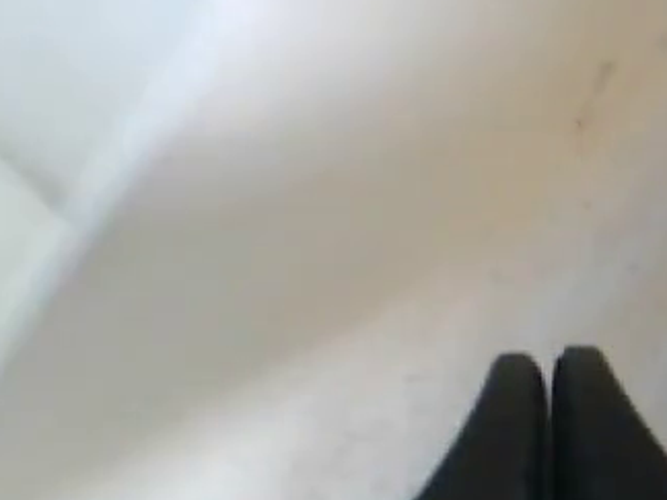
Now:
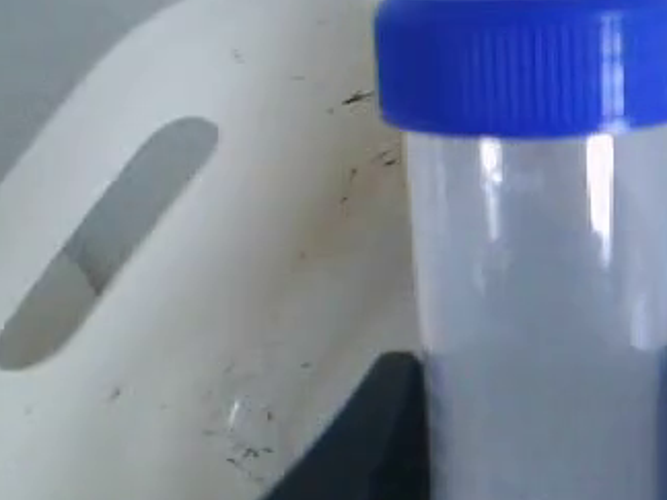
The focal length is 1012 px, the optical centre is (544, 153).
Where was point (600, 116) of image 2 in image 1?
moved
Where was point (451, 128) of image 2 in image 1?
moved
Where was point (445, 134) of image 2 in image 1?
moved
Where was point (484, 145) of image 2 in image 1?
moved
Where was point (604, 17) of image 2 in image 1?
moved
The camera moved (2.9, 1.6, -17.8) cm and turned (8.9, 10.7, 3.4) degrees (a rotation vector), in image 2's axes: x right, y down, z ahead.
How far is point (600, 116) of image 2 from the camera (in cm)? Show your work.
Match in image 1: it moved, so can't triangulate
Estimated depth ≈ 9.0 cm
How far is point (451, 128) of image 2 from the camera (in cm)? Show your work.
Match in image 1: it moved, so can't triangulate
Estimated depth ≈ 9.1 cm
